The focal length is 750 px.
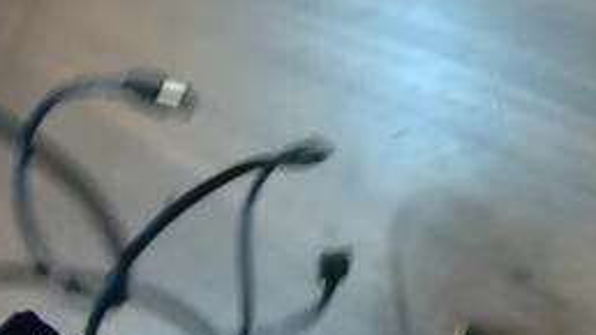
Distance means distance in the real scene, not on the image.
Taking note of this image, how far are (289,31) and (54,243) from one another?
0.271m

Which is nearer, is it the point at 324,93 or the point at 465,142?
the point at 465,142

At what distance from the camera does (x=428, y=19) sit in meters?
0.465

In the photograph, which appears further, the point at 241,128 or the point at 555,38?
the point at 241,128

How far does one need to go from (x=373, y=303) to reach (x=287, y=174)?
0.354ft

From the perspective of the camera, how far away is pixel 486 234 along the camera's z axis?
0.420m

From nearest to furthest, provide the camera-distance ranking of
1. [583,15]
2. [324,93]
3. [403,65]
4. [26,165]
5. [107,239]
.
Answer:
[583,15]
[403,65]
[324,93]
[107,239]
[26,165]

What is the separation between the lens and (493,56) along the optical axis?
17.09 inches

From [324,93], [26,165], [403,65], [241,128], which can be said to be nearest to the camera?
[403,65]

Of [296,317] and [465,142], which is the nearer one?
[465,142]

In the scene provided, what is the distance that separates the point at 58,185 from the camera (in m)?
0.657

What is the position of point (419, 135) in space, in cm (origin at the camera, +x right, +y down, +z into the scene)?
(7.6, -2.0, 45.6)

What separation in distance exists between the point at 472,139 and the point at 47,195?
0.387 meters

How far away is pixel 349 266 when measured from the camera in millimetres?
473

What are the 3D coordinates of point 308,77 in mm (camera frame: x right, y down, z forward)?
(9, -62, 517)

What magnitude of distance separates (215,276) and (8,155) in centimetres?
27.6

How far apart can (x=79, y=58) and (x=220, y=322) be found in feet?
0.912

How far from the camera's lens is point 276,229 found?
0.513 meters

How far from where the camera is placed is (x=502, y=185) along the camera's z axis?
41.8cm

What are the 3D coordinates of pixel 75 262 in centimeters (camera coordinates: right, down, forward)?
(-17.1, 7.2, 62.9)

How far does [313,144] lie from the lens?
0.505 m

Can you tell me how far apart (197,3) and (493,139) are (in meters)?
0.279

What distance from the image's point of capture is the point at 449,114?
1.463 feet
